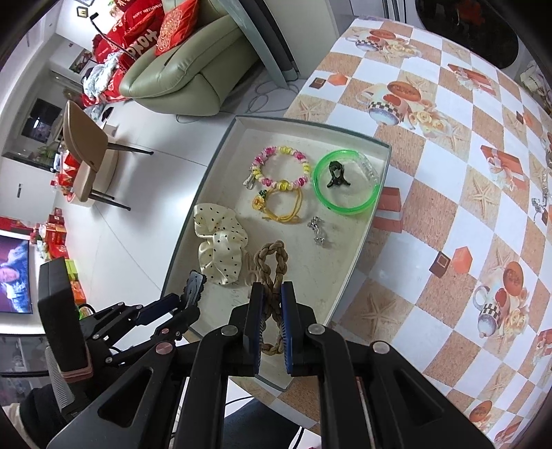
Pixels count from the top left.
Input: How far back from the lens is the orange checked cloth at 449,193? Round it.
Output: I'd estimate 18 centimeters.
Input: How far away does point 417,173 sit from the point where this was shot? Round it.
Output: Estimated at 20 centimeters.
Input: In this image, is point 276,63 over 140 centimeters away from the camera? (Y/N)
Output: N
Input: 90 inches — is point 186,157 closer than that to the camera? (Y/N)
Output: Y
